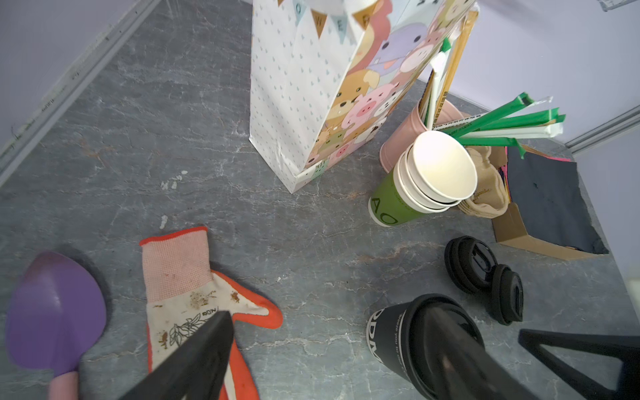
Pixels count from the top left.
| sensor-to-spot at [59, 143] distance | 28.3 centimeters |
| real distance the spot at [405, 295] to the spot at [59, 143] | 50.8 centimeters |
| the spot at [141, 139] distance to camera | 31.5 centimeters |
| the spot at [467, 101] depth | 62.8 centimeters |
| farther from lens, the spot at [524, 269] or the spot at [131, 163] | The spot at [524, 269] |
